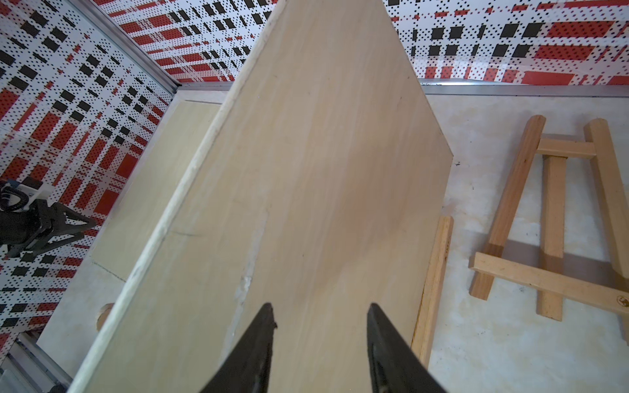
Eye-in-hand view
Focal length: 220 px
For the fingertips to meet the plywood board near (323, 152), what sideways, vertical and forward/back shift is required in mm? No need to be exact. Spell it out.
Four millimetres right, forty-three millimetres up, eighty-six millimetres forward
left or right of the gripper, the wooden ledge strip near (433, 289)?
Right
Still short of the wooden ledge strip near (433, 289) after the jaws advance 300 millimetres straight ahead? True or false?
False
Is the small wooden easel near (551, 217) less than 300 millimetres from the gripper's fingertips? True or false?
False
